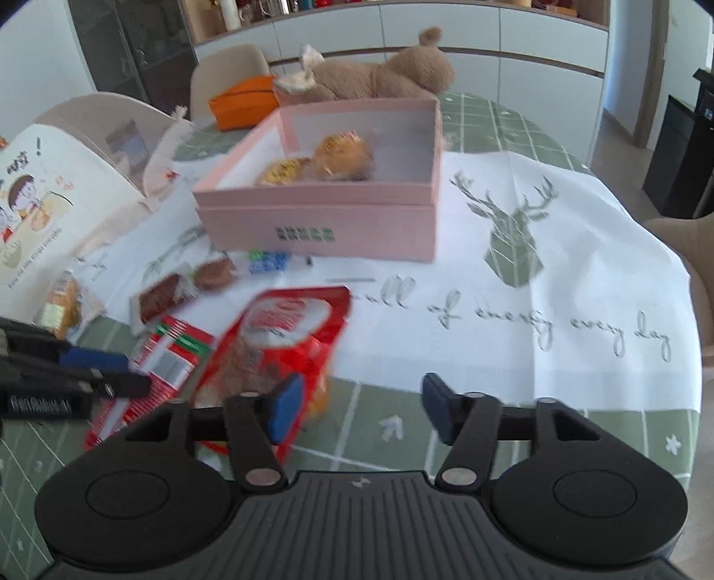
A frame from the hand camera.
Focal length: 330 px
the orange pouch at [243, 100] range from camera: 18.3 inches
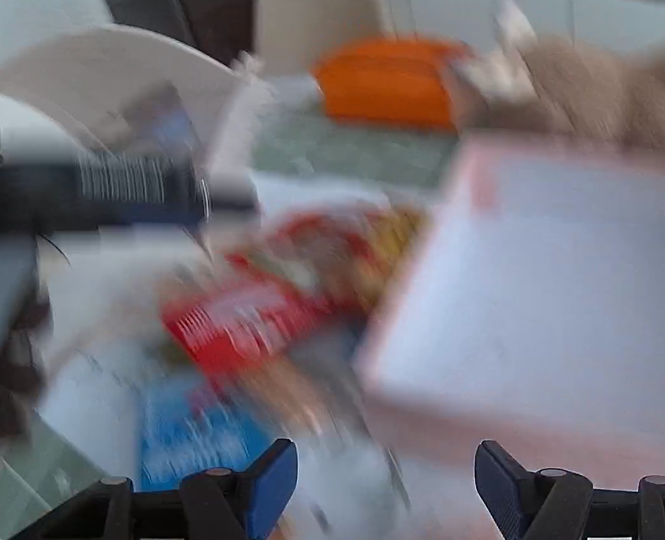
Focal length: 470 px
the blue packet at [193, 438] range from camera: 9.9 inches
